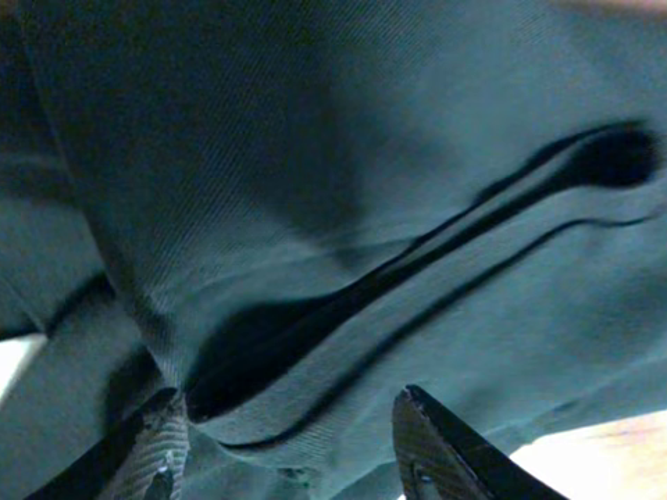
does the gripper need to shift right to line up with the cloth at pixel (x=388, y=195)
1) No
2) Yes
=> 2
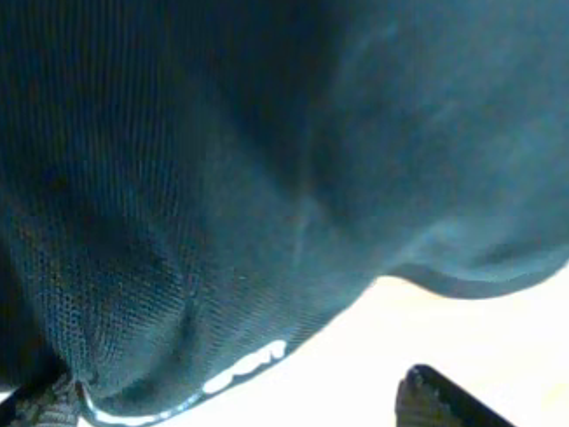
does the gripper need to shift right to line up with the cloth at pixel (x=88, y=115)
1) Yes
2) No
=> 2
